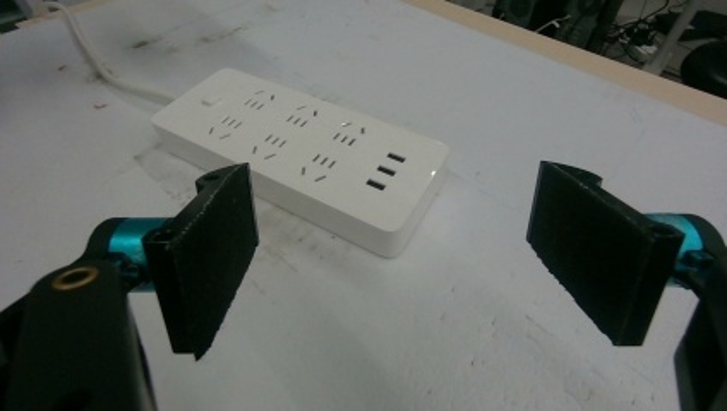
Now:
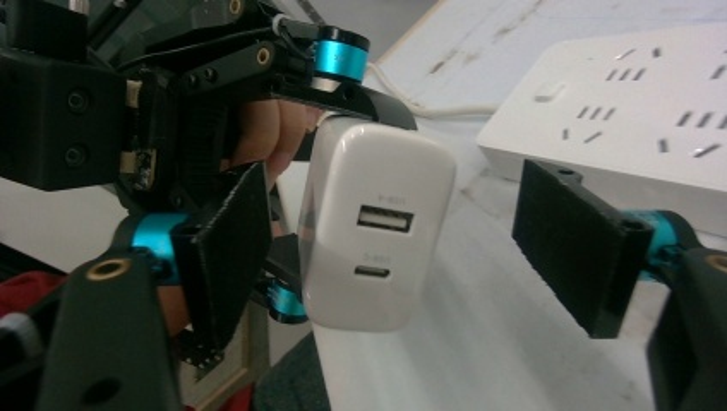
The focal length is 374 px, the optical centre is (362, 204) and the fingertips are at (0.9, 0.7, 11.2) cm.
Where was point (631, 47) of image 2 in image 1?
[263, 89]
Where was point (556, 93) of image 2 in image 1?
[215, 102]
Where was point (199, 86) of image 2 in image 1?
out of view
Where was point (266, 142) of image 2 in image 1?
out of view
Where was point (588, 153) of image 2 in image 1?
[220, 145]
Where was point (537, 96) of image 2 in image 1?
[203, 100]
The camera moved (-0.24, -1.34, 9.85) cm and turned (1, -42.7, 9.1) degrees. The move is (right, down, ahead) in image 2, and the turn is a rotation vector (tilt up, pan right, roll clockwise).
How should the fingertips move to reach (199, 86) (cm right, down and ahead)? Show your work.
Match in image 1: out of view, so can't triangulate
Depth by eye ~ 13.3 cm
Right of the camera = (x - centre x) * depth / focal length = (199 - 362) * 13.3 / 374 = -5.8 cm
Down from the camera = (y - centre y) * depth / focal length = (86 - 204) * 13.3 / 374 = -4.2 cm
From the fingertips = (right, down, depth) - fingertips = (-5.8, -4.2, 13.3) - (0.9, 0.7, 11.2) = (-6.7, -4.9, 2.1) cm
Between the fingers? no
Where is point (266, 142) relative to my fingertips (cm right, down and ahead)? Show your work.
Match in image 1: out of view, so can't triangulate
Depth by eye ~ 17.1 cm
Right of the camera = (x - centre x) * depth / focal length = (266 - 362) * 17.1 / 374 = -4.4 cm
Down from the camera = (y - centre y) * depth / focal length = (142 - 204) * 17.1 / 374 = -2.8 cm
From the fingertips = (right, down, depth) - fingertips = (-4.4, -2.8, 17.1) - (0.9, 0.7, 11.2) = (-5.3, -3.5, 5.9) cm
Between the fingers? no
